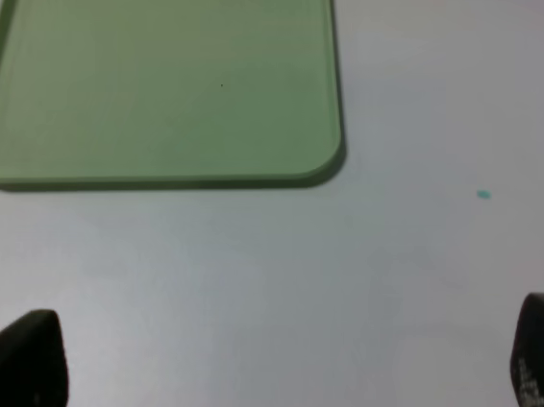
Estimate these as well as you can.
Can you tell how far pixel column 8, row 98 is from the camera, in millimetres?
~436 mm.

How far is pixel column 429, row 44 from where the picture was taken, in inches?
~18.3 in.

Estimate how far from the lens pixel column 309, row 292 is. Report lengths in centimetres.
~36.6 cm.

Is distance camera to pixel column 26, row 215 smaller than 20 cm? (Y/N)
N.

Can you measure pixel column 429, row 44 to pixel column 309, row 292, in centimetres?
~22.9 cm.

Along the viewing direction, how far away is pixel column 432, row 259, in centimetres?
~37.7 cm.

